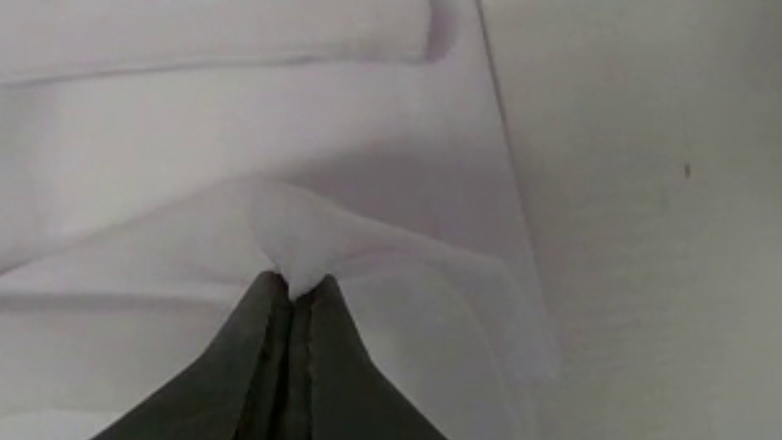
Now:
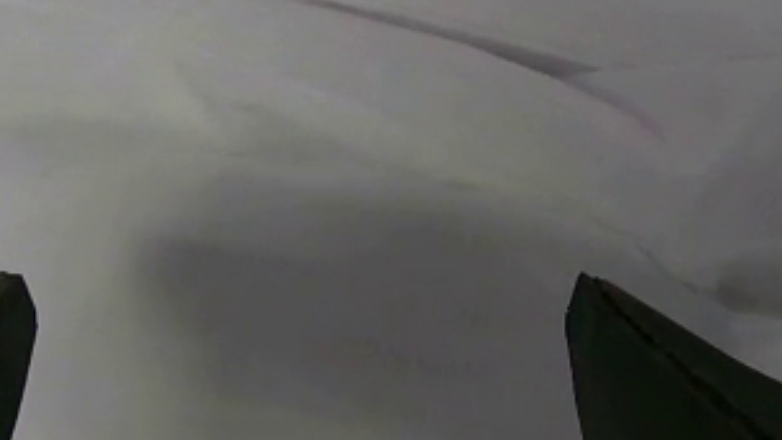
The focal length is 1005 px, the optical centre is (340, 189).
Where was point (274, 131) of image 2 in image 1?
[0, 196]
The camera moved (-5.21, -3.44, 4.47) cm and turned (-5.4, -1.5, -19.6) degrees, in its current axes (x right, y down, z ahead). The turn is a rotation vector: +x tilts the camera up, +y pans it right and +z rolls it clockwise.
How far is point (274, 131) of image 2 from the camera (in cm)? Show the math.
In image 1: (0, 196)
Lens distortion: small
With the camera's turn undone = (0, 196) rotated by (5.4, 1.5, 19.6) degrees = (59, -7)
Disparity in x = 59 - 274 = -215 px
Pixels from centre = 59 - 340 = -281 px
Depth = (focal length × move right - pixels from centre × move ahead) / disparity = (1005 × (-5.21) - (-281) × 4.47) / (-215) = (-5236.05 - (-1256.07)) / (-215) = -3979.98 / (-215) = 18.5 cm
